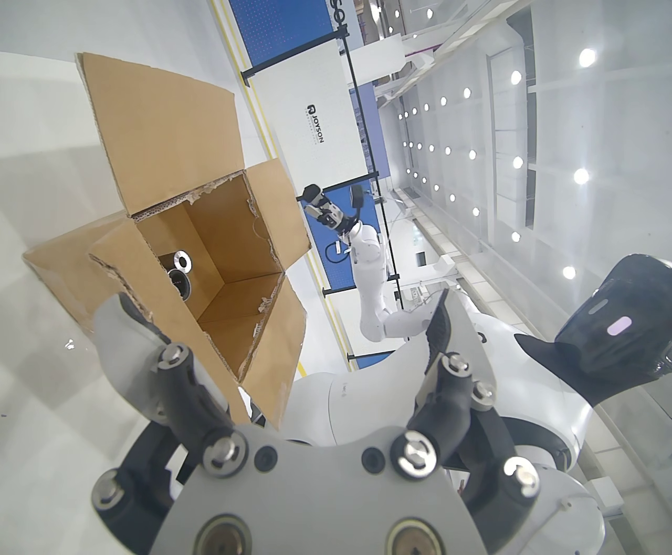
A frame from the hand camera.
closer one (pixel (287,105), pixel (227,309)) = pixel (227,309)
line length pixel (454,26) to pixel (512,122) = 2.0m
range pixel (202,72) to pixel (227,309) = 2.3m
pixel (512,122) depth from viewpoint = 4.4m
